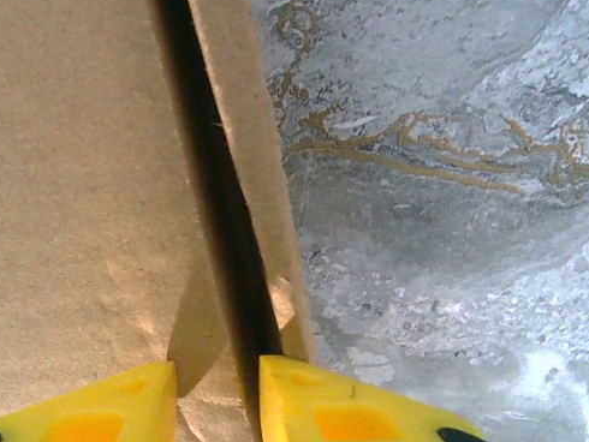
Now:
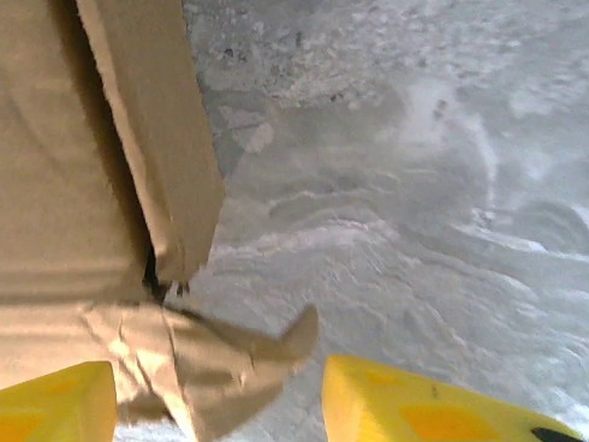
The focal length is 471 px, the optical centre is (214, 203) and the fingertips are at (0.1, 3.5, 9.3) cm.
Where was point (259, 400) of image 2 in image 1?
out of view
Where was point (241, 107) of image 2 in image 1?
[368, 350]
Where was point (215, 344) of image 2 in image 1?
out of view
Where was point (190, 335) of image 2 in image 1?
out of view
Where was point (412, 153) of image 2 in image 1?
[520, 404]
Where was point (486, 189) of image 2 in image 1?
[583, 439]
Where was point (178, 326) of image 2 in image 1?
out of view
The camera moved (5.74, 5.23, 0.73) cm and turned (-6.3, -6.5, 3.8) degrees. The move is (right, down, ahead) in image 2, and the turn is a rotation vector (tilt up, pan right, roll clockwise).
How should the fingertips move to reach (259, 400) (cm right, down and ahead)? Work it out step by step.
Match in image 1: out of view, so can't triangulate
Depth: about 10.8 cm
Right of the camera = (x - centre x) * depth / focal length = (259 - 214) * 10.8 / 471 = 1.0 cm
Down from the camera = (y - centre y) * depth / focal length = (400 - 203) * 10.8 / 471 = 4.5 cm
Offset = (right, down, depth) - fingertips = (1.0, 4.5, 10.8) - (0.1, 3.5, 9.3) = (0.9, 1.0, 1.5) cm
Would the fingertips close on that exact spot? maybe
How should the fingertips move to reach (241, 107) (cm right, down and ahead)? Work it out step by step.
Match in image 1: (368, 350)
Lens distortion: small
Without the rotation = (368, 350) rotated by (6.3, 6.5, -3.8) degrees = (433, 288)
Parallax in x = 433 - 241 = 192 px
Pixels from centre = 433 - 214 = 219 px
Depth = (focal length * move right - pixels from centre * move ahead) / parallax = (471 * 5.74 - 219 * 0.73) / 192 = (2703.54 - 159.87) / 192 = 2543.67 / 192 = 13.2 cm
Right of the camera = (x - centre x) * depth / focal length = (241 - 214) * 13.2 / 471 = 0.8 cm
Down from the camera = (y - centre y) * depth / focal length = (107 - 203) * 13.2 / 471 = -2.7 cm
Offset = (right, down, depth) - fingertips = (0.8, -2.7, 13.2) - (0.1, 3.5, 9.3) = (0.7, -6.2, 3.9) cm
Would the fingertips close on that exact spot? no
